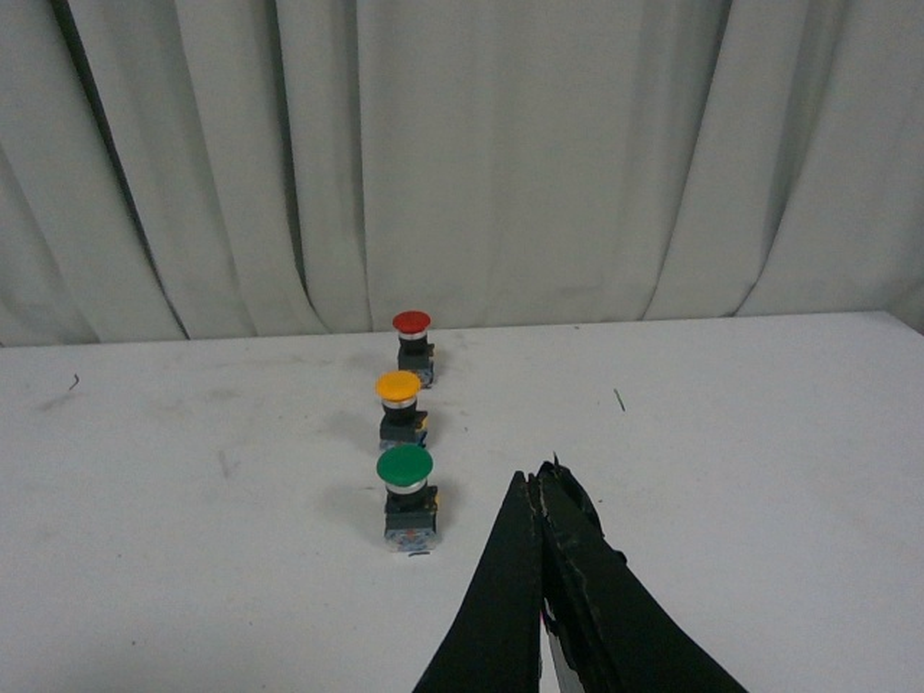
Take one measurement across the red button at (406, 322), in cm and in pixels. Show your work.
Real span ≈ 3.6 cm
Edge pixels: (393, 322), (429, 322)
Span in pixels = 429 − 393 = 36 px
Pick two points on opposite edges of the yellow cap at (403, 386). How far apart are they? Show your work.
Real span ≈ 3.7 cm
Edge pixels: (376, 386), (420, 386)
Span in pixels = 420 − 376 = 44 px
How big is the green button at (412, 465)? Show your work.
Real span ≈ 3.8 cm
Edge pixels: (377, 465), (432, 465)
Span in pixels = 432 − 377 = 55 px
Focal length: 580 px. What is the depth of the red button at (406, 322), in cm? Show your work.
Depth = focal length × real span ÷ span in pixels = 580 × 3.6 ÷ 36 = 58.0 cm
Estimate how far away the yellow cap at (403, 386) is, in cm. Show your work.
Depth = focal length × real span ÷ span in pixels = 580 × 3.7 ÷ 44 = 48.8 cm
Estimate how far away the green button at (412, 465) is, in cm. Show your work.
Depth = focal length × real span ÷ span in pixels = 580 × 3.8 ÷ 55 = 40.1 cm
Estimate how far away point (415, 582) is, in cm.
39.6
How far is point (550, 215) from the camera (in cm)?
61.8
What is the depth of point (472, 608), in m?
0.068
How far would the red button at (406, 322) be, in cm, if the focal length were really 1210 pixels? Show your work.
Depth = focal length × real span ÷ span in pixels = 1210 × 3.6 ÷ 36 = 121.0 cm
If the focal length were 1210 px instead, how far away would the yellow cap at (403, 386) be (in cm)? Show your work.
Depth = focal length × real span ÷ span in pixels = 1210 × 3.7 ÷ 44 = 101.8 cm
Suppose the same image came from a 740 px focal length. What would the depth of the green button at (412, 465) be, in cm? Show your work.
Depth = focal length × real span ÷ span in pixels = 740 × 3.8 ÷ 55 = 51.1 cm
